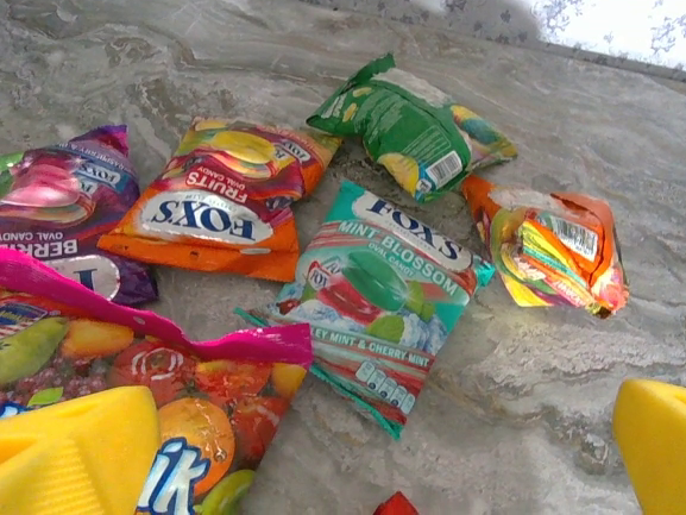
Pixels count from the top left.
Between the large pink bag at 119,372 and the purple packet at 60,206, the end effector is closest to the large pink bag.
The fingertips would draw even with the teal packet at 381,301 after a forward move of 7.1 in.
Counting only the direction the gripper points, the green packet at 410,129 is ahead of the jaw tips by 11.6 in.
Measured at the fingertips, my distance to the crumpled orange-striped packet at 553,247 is 7.7 in.
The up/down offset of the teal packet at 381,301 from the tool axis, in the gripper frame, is 3.8 in down.
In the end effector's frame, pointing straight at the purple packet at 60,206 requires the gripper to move down.
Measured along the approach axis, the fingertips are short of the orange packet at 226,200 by 9.5 in.
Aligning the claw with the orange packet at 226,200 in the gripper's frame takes 4.4 in to the left and 2.0 in down.
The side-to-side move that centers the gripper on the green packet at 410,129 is 0.9 in to the right.
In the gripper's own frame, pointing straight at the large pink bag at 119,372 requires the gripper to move down.
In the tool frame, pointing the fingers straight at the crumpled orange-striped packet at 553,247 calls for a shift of 3.8 in to the right and 1.9 in down.
